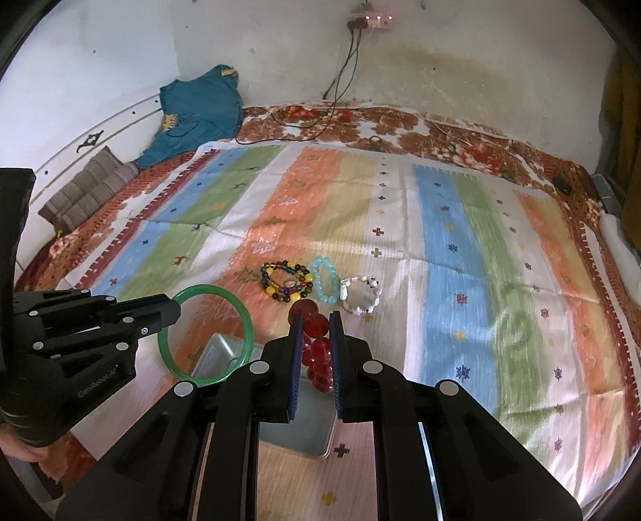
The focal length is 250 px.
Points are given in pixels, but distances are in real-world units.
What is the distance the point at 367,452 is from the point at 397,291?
21.9 centimetres

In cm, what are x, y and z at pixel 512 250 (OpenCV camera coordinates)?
(39.5, -2.4, 39.3)

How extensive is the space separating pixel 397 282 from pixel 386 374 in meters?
0.29

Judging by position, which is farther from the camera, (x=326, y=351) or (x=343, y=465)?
(x=343, y=465)

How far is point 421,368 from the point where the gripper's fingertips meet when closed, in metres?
0.20

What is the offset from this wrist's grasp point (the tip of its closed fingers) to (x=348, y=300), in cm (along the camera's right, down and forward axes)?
(3.8, 1.7, 20.7)

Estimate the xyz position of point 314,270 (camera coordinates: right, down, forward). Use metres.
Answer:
(-0.009, 0.013, 0.370)

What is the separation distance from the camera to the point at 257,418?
0.203 feet

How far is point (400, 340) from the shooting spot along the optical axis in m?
0.28

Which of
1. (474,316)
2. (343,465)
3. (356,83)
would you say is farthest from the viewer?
(356,83)

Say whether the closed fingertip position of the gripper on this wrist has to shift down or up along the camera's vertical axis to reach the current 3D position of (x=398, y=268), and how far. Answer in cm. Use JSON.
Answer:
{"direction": "up", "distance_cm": 2.7}

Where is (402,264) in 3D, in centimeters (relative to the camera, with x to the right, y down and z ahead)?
(12.7, 0.4, 36.6)

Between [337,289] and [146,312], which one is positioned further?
[337,289]

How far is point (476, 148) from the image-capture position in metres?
0.66

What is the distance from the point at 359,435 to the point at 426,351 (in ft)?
0.44

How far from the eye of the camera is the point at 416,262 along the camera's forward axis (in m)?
0.36

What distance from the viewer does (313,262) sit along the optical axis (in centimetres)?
38.2

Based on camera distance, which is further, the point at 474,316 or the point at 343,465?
the point at 474,316

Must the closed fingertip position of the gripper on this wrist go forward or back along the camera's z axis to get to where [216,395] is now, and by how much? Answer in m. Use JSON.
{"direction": "back", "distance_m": 0.063}

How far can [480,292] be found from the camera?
328mm

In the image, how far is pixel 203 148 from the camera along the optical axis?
2.443 ft

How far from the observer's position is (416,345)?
28.1 cm

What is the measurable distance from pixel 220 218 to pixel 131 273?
21.6cm

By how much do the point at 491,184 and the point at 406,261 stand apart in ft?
1.55

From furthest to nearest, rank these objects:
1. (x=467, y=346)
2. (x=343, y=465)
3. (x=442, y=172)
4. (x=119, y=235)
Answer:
1. (x=442, y=172)
2. (x=119, y=235)
3. (x=467, y=346)
4. (x=343, y=465)

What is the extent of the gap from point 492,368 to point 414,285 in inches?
6.75

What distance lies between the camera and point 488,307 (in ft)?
1.02
